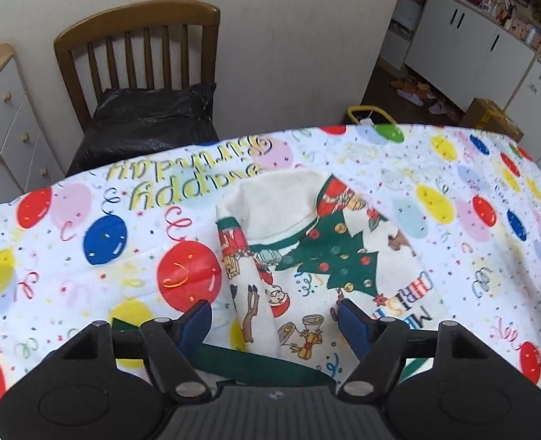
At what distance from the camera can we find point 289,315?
15.0 centimetres

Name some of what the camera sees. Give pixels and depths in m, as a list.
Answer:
- wooden chair (148, 57): 0.671 m
- green strap (255, 366): 0.128 m
- balloon tablecloth (98, 249): 0.186 m

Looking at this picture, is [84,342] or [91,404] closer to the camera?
[91,404]

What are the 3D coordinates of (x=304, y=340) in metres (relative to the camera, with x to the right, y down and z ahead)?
(0.019, 0.068, 0.151)

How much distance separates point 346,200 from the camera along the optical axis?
184 millimetres

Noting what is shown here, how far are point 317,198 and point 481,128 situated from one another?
6.281 ft

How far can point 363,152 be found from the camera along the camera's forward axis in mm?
284

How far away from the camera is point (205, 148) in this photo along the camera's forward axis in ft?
0.83

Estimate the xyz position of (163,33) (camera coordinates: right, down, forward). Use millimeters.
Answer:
(-295, -517, 625)

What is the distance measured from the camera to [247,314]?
0.14 metres

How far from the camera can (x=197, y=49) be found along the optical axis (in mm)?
678

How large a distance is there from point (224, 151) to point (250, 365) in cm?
18.9

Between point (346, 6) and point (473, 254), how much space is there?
973 millimetres

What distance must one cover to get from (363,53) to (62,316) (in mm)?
1244

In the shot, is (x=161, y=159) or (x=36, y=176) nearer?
(x=161, y=159)

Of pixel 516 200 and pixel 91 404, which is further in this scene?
pixel 516 200

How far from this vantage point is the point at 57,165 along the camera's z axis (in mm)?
758

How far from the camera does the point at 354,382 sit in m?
0.06
